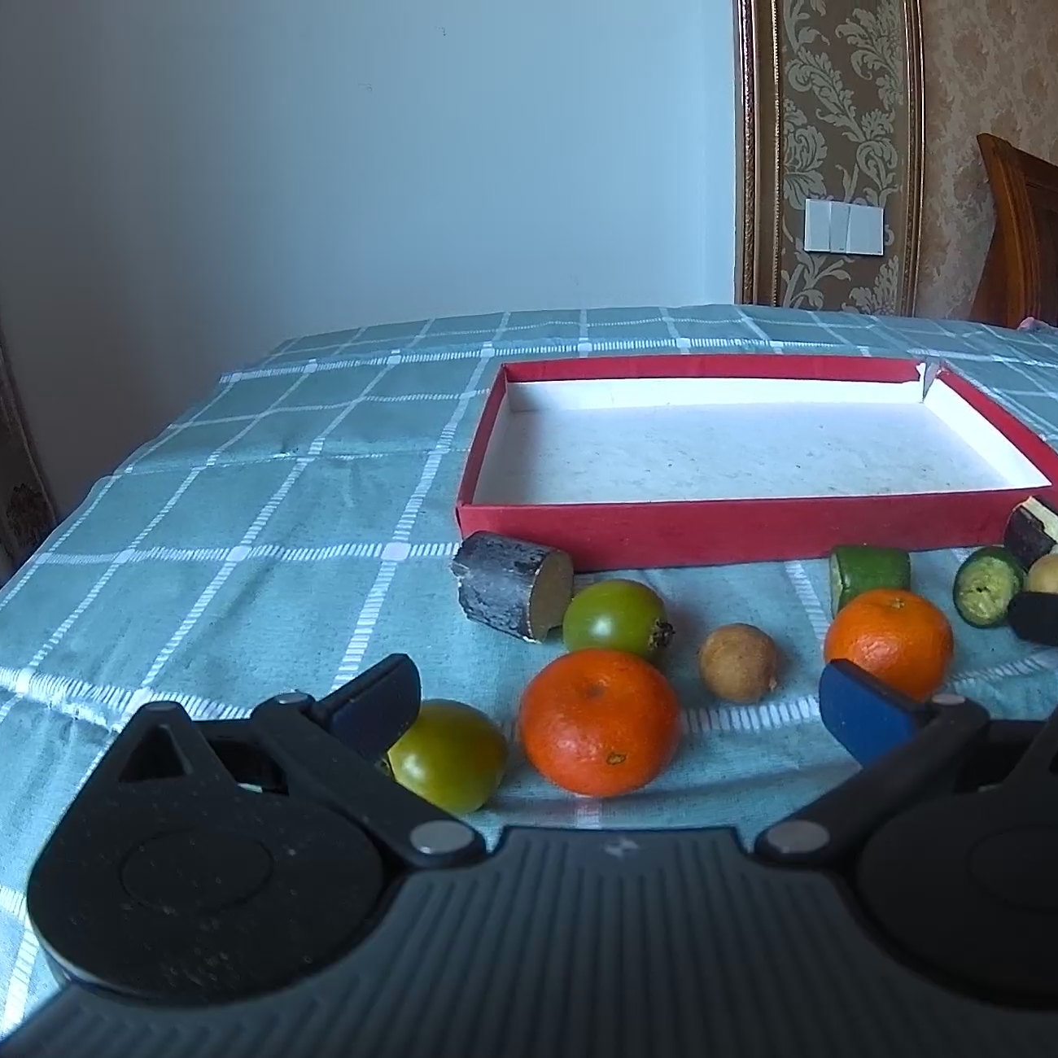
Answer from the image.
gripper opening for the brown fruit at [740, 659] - 0.025 m.
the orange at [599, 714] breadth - 0.044 m.
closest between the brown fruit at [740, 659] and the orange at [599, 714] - The orange.
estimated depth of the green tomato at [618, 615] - 0.190 m.
